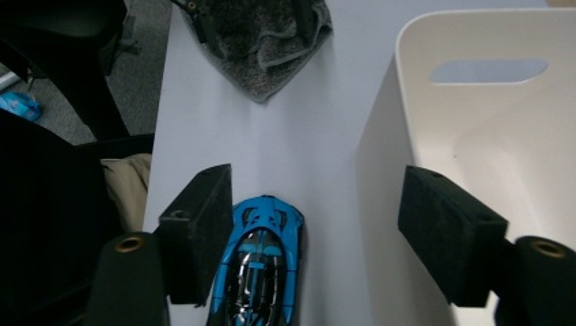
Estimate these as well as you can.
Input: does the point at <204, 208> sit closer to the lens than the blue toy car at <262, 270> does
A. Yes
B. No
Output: A
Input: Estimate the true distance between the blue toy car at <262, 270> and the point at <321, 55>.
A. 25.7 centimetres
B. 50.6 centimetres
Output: A
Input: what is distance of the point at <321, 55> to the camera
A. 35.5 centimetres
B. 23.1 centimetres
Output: A
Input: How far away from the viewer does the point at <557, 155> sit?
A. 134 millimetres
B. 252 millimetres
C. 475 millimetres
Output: B
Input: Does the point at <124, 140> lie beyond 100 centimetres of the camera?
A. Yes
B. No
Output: B
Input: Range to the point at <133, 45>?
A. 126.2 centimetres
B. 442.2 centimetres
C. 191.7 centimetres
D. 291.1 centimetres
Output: A
